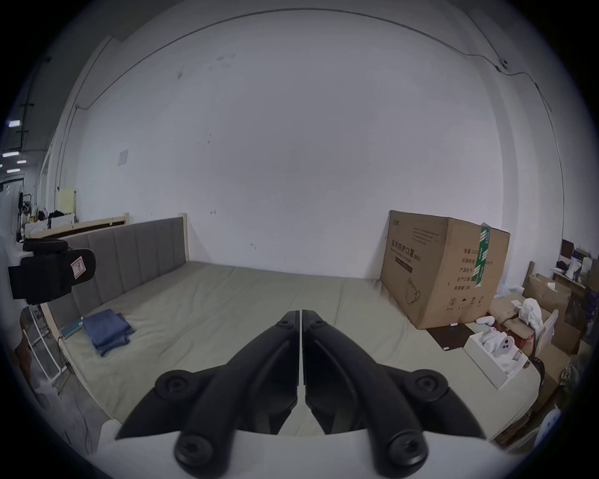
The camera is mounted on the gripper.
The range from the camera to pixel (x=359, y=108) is 966 millimeters.
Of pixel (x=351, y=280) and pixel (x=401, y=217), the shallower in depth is pixel (x=401, y=217).
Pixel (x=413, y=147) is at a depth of 977 millimeters.
